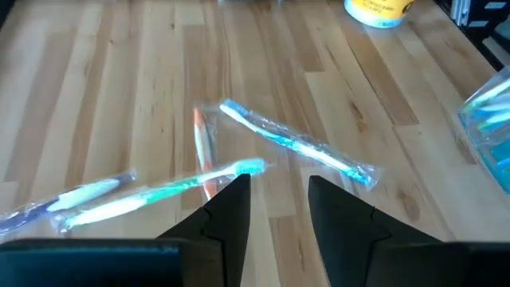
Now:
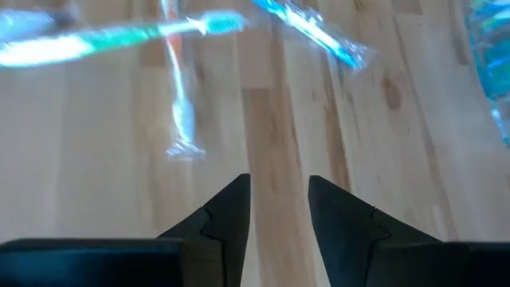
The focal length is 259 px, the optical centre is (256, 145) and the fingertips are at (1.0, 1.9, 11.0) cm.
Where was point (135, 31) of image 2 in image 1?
[179, 183]
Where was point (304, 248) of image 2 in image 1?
out of view
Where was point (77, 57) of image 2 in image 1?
[134, 209]
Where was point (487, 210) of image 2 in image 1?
out of view
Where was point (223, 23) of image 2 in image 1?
[249, 170]
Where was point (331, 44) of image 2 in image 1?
[342, 167]
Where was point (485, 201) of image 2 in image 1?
out of view
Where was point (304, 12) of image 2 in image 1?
[316, 146]
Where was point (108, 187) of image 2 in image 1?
out of view
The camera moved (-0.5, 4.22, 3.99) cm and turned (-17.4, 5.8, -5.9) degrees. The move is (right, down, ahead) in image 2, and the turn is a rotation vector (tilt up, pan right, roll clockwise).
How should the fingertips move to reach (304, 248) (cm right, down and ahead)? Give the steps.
Match in image 1: out of view, so can't triangulate
Estimated depth ≈ 20.1 cm
Right of the camera = (x − centre x) × depth / focal length = (304 − 256) × 20.1 / 259 = 3.7 cm
Down from the camera = (y − centre y) × depth / focal length = (248 − 145) × 20.1 / 259 = 8.0 cm
Offset = (right, down, depth) − fingertips = (3.7, 8.0, 20.1) − (1.0, 1.9, 11.0) = (2.7, 6.1, 9.1) cm
If I closed now, would that point be between the fingertips? no
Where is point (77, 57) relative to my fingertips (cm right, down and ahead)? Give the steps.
Match in image 1: (134, 209)
Lens distortion: small
With the camera's turn undone = (134, 209) rotated by (17.4, -5.8, 5.9) degrees = (101, 116)
Shift in y = 116 − 57 = 59 px
Pixels from centre = 116 − 145 = -29 px
Depth = (focal length × move down − pixels from centre × move ahead) / shift = (259 × 4.22 − (-29) × 3.99) / 59 = (1092.98 − (-115.71)) / 59 = 1208.69 / 59 = 20.5 cm
Right of the camera ≈ -14.4 cm
Down from the camera ≈ -7.1 cm
Offset = (right, down, depth) − fingertips = (-14.4, -7.1, 20.5) − (1.0, 1.9, 11.0) = (-15.4, -9.0, 9.5) cm
If I closed now, would that point be between the fingertips? no
